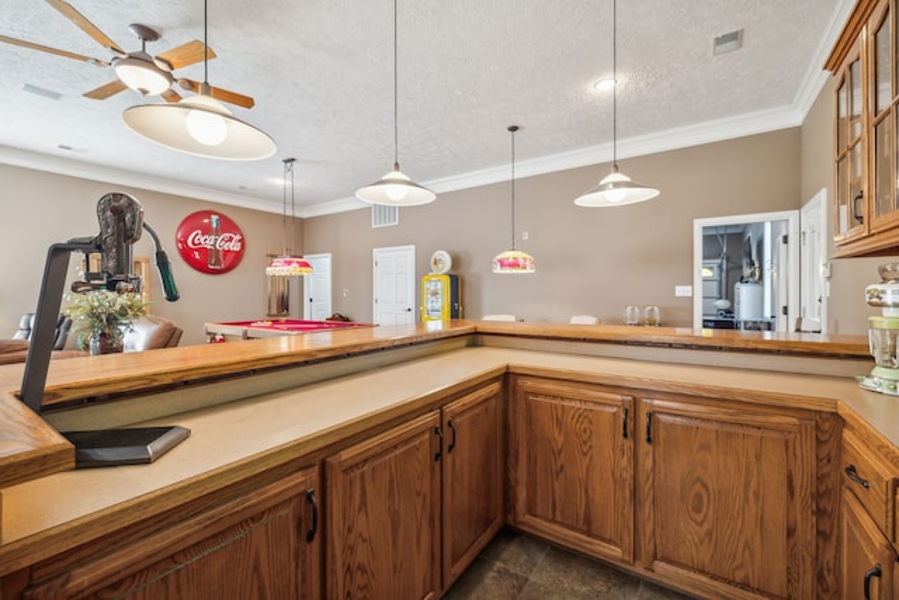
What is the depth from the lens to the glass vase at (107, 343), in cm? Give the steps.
Edge pixels: (88, 344), (123, 344)
True size across the line of sight ~ 29.3 cm
Apparent size = 123 - 88 = 35 px
Focal length ~ 400 px
Depth = focal length * true size / apparent size = 400 * 29.3 / 35 = 334.9 cm
